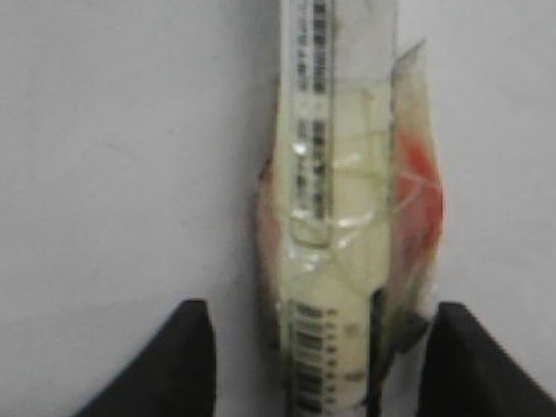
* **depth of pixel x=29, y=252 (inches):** 4.9
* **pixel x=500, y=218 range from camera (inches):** 5.0
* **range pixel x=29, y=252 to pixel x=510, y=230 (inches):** 3.2
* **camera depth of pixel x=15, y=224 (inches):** 4.8
